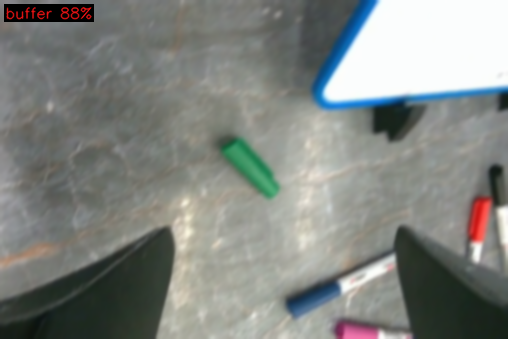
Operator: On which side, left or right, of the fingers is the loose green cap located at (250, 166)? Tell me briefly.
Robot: Left, no doubt.
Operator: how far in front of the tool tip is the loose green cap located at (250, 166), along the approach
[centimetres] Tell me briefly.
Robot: 6.1cm from the fingertips.
